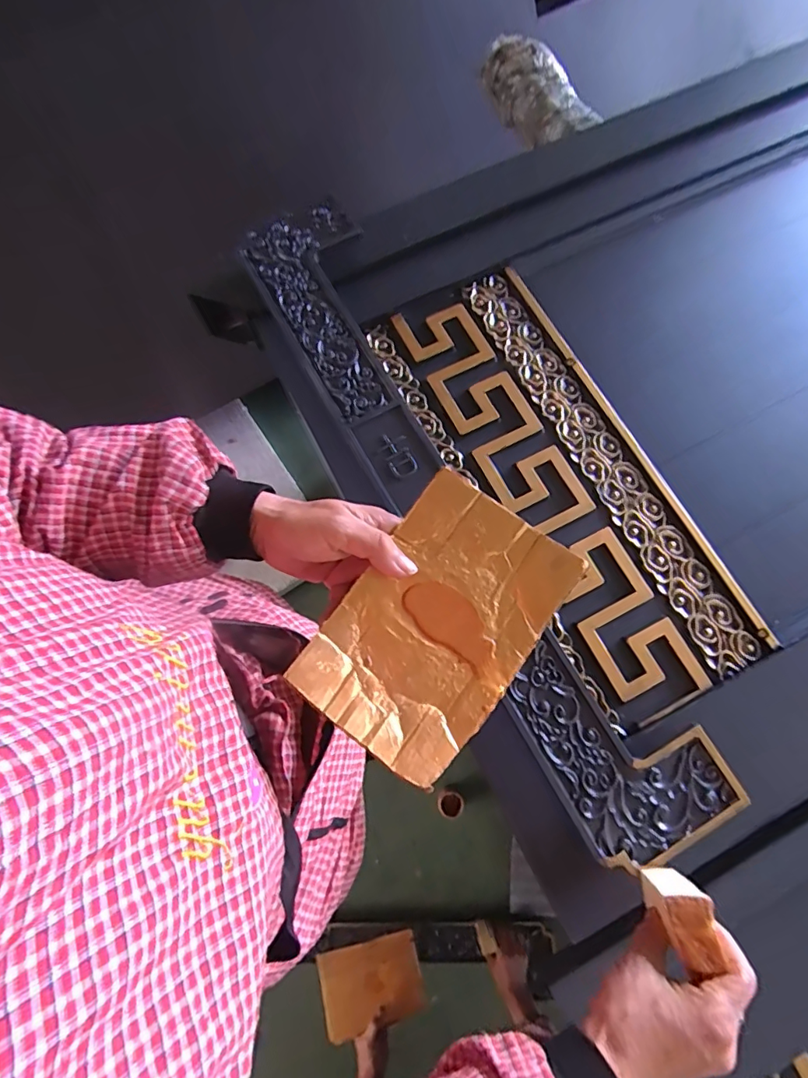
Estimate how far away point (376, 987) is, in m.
0.889
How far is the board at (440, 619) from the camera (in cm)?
30.4
